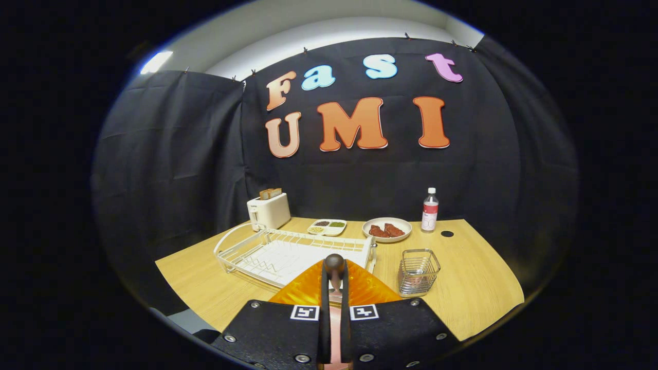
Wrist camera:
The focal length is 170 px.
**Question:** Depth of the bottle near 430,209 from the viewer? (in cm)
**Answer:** Approx. 53.0 cm

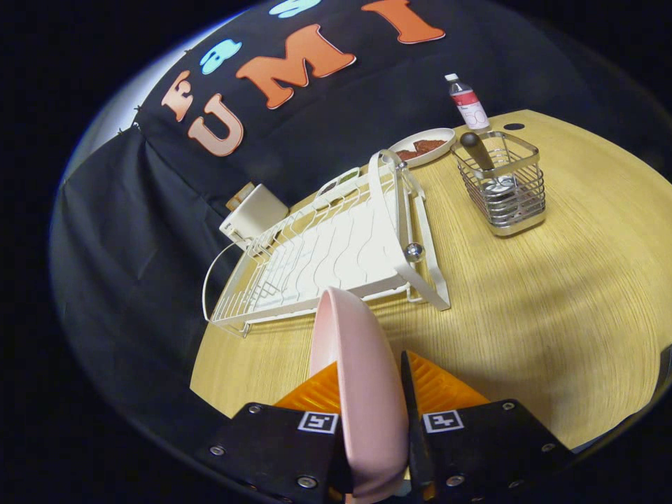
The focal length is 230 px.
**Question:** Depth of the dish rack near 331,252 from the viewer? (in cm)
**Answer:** Approx. 40.5 cm

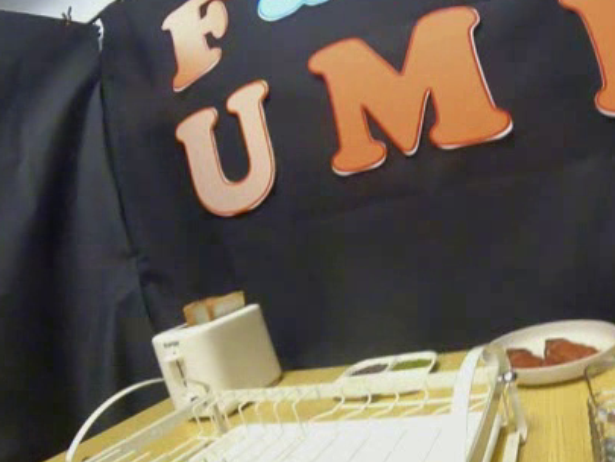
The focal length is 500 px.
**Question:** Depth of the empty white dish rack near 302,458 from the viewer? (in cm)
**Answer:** Approx. 45.9 cm

